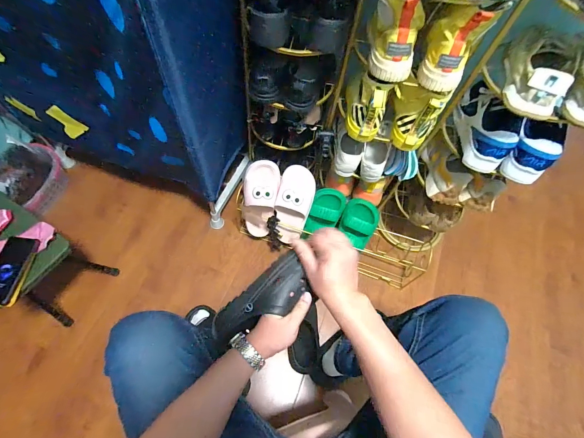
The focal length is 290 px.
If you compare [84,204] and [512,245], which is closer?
[84,204]

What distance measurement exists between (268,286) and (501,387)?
2.921 ft

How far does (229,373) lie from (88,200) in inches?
36.43

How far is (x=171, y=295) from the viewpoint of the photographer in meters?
0.90

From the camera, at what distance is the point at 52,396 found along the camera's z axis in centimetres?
77.1

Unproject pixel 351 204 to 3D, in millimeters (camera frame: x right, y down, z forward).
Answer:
(187, -46, 911)

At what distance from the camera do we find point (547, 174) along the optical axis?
1.32 metres

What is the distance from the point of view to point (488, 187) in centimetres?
73.8

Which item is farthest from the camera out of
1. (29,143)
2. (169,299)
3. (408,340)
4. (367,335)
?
(29,143)

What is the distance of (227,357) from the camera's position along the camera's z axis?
418 millimetres

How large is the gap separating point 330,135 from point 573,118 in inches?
19.37

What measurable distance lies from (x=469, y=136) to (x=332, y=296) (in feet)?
1.67

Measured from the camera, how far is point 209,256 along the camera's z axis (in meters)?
0.99

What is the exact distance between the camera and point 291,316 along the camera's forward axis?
0.45 m

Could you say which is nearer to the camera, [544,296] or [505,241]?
[544,296]

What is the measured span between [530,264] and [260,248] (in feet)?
3.22

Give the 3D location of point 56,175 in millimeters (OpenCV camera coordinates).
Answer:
(-829, -153, 992)

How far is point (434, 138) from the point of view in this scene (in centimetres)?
82.5

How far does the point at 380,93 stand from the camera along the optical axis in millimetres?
573

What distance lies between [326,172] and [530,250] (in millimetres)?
838

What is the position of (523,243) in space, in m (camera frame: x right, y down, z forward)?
(0.878, 0.096, 1.105)

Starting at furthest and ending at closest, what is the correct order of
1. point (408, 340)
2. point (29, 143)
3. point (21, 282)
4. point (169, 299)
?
point (29, 143) → point (169, 299) → point (21, 282) → point (408, 340)

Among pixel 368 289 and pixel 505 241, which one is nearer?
pixel 368 289
